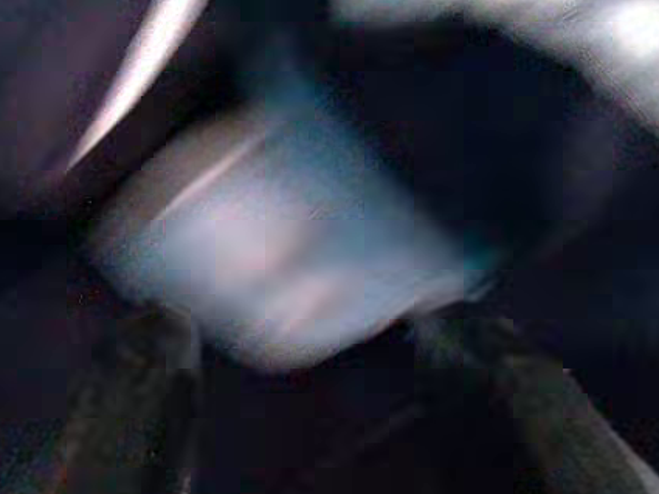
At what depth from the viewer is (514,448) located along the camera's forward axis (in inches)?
2.65

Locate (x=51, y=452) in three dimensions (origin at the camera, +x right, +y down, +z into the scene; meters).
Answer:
(-0.027, 0.020, 0.058)

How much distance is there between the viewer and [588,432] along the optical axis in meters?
0.07

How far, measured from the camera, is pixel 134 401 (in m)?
0.07

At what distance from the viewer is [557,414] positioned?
67 millimetres

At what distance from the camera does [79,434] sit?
6.0 centimetres

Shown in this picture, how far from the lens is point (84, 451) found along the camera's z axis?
5.8 centimetres

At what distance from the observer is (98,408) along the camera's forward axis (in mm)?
64

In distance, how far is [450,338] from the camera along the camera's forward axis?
3.37 inches

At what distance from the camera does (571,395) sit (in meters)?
0.07
